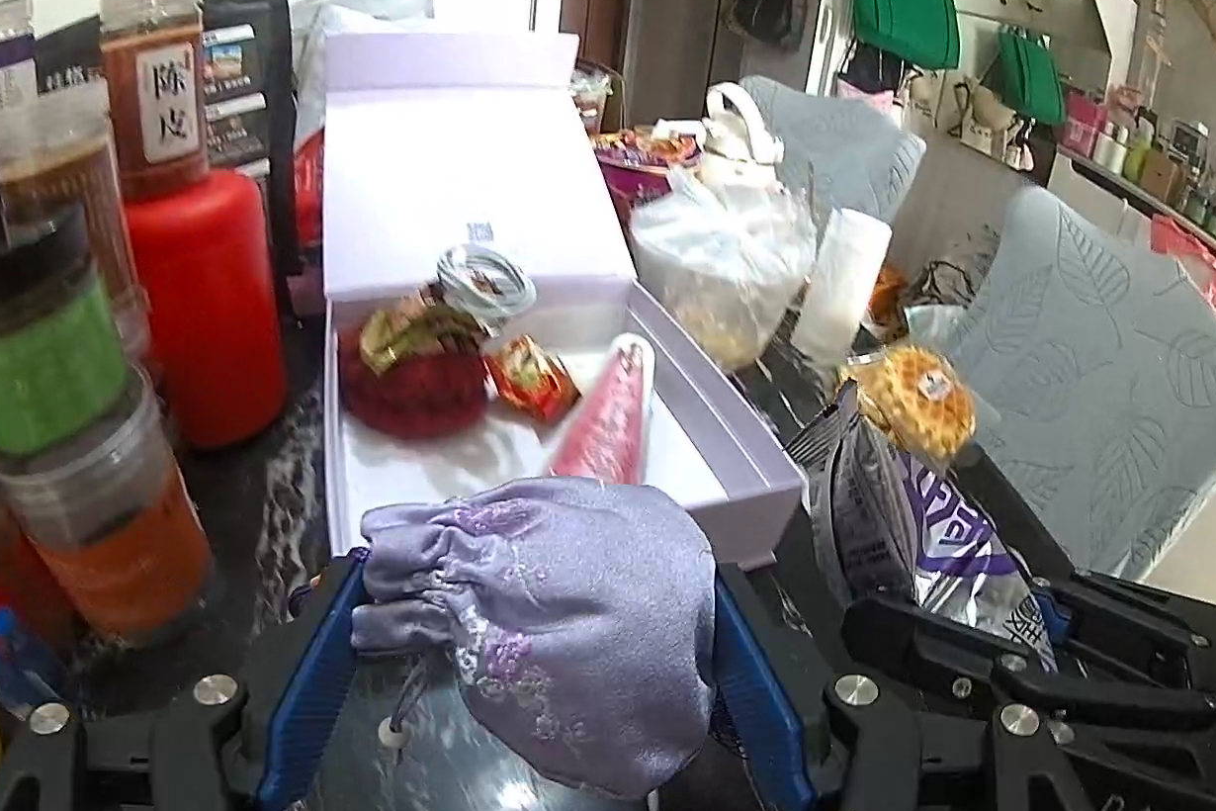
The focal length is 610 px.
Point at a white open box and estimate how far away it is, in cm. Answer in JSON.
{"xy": [741, 473], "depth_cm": 33.0}
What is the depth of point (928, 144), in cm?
187.1
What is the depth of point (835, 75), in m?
1.652
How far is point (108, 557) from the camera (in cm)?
19.6
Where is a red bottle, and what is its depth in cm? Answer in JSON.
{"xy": [216, 306], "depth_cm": 29.6}
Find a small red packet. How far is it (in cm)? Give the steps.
Position in the image: (534, 383)
Edges: (506, 403), (554, 356)
Span in the image = sqrt((554 - 506)**2 + (403 - 356)**2) = 67 px
Real span ~ 4.3 cm
Distance from the camera = focal length * real span / span in the image = 610 * 4.3 / 67 = 39.1 cm
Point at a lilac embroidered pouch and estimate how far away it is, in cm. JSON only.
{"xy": [542, 632], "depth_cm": 9.1}
